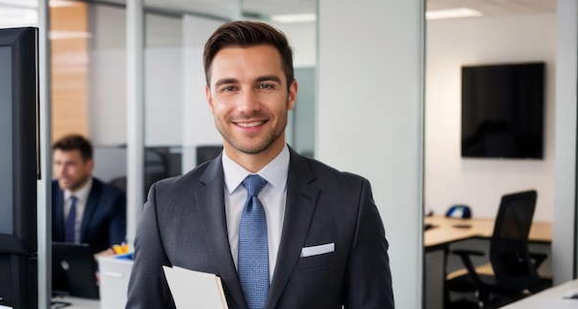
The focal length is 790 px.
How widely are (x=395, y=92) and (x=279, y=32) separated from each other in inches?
77.1

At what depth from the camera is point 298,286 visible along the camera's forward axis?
5.79 ft

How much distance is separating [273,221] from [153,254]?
0.29 metres

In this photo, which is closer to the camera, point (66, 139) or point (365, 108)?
point (365, 108)

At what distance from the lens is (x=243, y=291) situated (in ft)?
5.84

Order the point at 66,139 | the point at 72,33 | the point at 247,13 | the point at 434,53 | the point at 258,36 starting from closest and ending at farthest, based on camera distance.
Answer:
the point at 258,36 → the point at 247,13 → the point at 66,139 → the point at 72,33 → the point at 434,53

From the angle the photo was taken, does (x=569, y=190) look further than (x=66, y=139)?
No

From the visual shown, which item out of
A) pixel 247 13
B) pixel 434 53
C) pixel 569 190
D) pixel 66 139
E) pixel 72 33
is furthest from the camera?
pixel 434 53

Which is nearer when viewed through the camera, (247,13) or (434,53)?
(247,13)

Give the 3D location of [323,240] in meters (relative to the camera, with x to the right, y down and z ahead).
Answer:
(0.08, 0.20, 1.81)

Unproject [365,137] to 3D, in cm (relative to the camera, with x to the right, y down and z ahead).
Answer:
(37, -8, 380)

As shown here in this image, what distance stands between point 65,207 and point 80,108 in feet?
7.89

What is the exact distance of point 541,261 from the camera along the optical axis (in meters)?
4.95

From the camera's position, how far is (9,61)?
165cm

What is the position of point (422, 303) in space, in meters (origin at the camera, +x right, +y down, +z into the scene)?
(0.63, 0.70, 3.72)

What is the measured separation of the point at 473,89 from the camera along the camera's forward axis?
27.9 ft

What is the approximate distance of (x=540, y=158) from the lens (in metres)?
8.11

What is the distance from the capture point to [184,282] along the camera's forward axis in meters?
1.68

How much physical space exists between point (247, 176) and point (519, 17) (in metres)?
6.68

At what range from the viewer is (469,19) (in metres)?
8.18

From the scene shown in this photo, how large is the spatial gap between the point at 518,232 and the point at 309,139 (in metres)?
2.01

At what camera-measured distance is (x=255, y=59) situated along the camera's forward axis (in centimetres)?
174

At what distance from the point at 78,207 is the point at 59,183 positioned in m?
0.23
